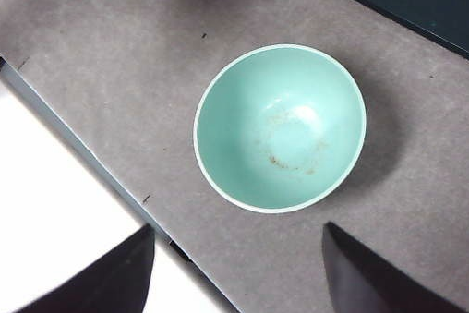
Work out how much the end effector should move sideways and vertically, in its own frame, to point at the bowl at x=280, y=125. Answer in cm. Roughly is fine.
right 3, down 4
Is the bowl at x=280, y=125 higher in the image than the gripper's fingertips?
yes
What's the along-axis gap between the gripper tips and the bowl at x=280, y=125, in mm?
218
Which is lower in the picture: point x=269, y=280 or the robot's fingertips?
point x=269, y=280
